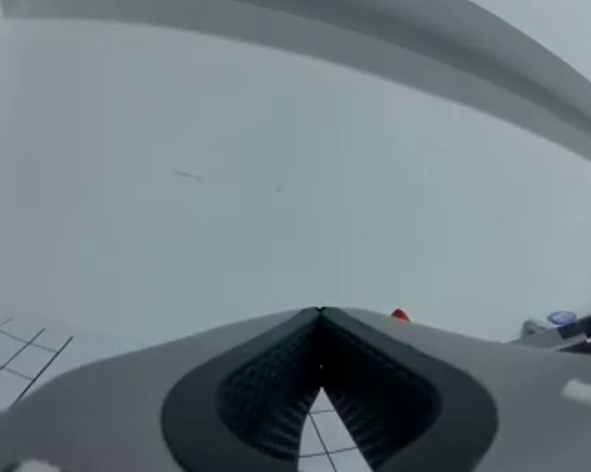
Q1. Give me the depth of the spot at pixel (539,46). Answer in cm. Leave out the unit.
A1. 38.8

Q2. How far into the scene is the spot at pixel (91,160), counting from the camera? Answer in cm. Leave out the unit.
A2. 45.3

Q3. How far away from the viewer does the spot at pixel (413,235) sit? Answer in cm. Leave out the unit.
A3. 57.2

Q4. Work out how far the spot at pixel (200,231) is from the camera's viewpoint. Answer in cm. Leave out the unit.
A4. 50.6

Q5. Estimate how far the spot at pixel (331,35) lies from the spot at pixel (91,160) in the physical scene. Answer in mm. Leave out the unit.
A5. 543

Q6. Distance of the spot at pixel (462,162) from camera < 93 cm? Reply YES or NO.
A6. YES

